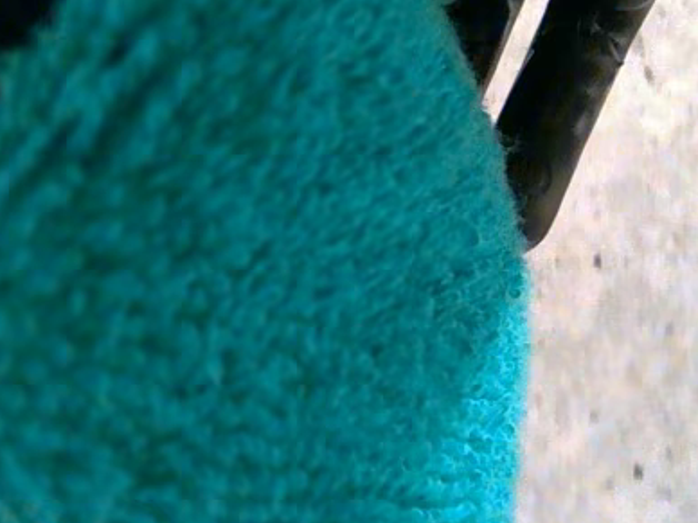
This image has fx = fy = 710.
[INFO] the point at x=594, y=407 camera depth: 46.0 centimetres
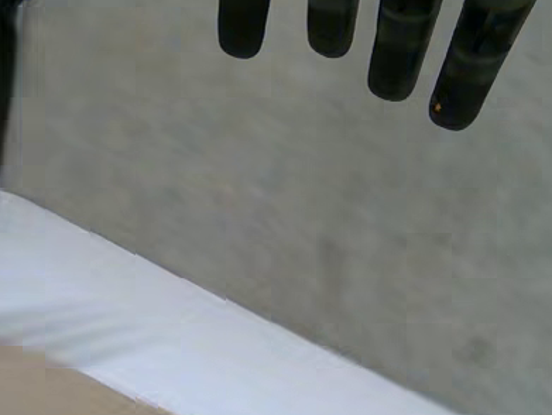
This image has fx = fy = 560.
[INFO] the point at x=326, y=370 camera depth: 58.9 centimetres
